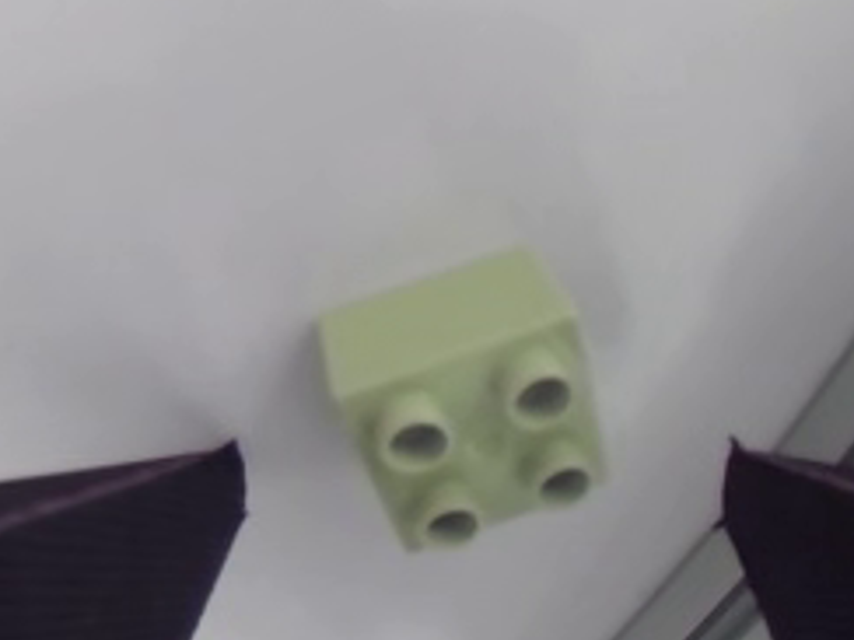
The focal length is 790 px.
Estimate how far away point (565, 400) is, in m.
0.10
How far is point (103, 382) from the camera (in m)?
0.10
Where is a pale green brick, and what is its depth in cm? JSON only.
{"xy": [456, 407], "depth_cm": 9.6}
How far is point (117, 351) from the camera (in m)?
0.10
